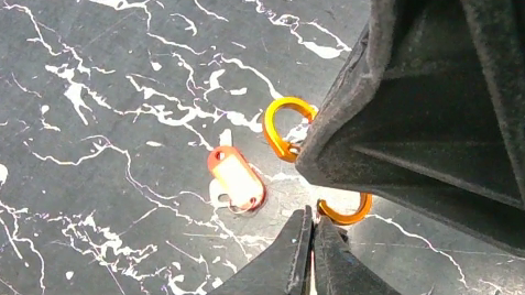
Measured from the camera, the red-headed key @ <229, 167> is 280 millimetres away.
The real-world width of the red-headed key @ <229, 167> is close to 21 millimetres.
